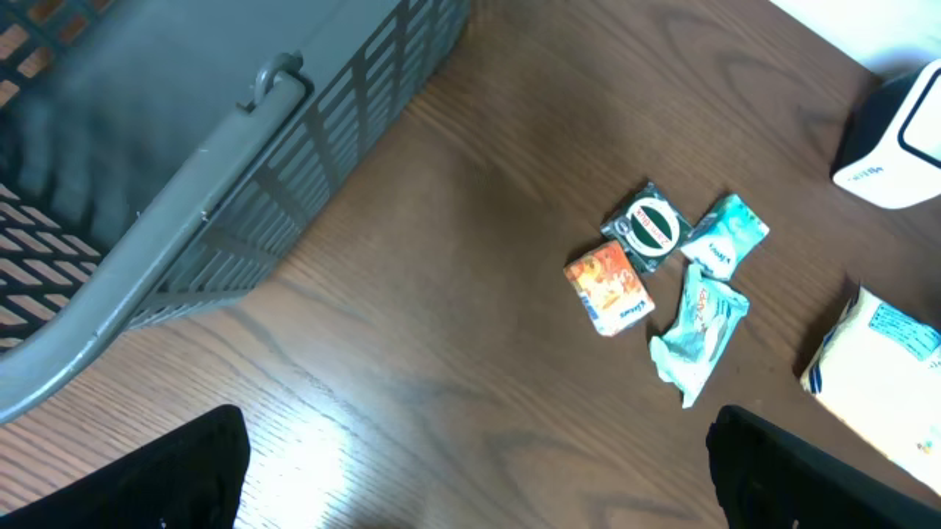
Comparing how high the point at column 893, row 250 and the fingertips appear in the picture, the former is higher.
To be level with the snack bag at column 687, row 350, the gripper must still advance 29 centimetres.
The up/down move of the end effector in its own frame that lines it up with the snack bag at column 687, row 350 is 19 centimetres down.
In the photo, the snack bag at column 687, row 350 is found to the right of the gripper.
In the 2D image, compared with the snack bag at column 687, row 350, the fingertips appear lower.
